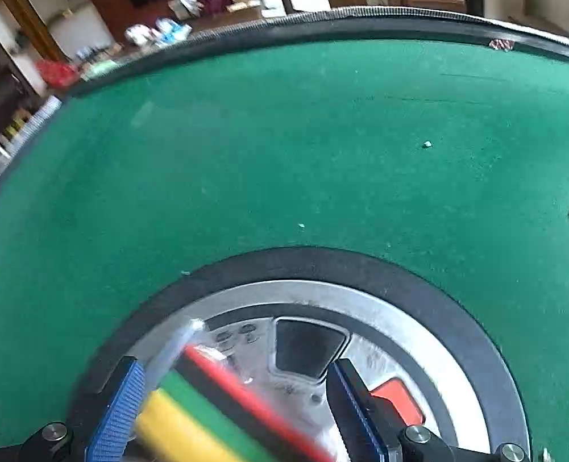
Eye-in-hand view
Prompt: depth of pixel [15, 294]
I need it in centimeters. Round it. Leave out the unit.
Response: 22

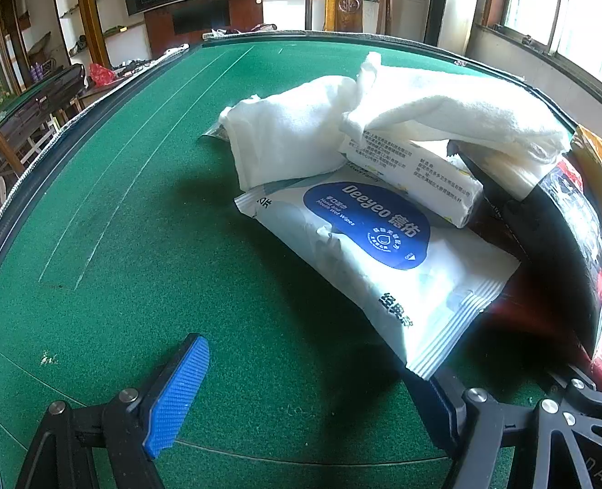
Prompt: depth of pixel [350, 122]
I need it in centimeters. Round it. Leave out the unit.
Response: 10

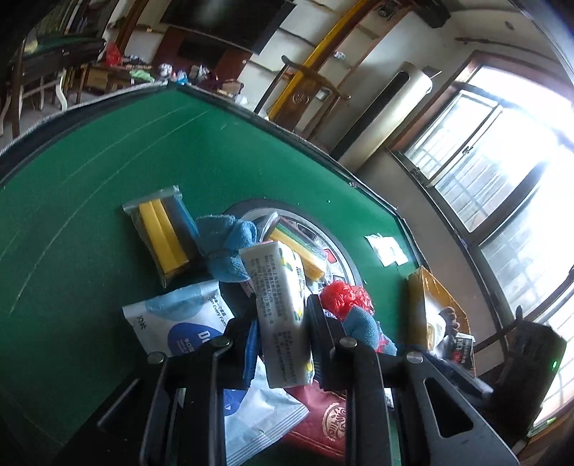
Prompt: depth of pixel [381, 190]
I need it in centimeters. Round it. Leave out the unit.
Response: 181

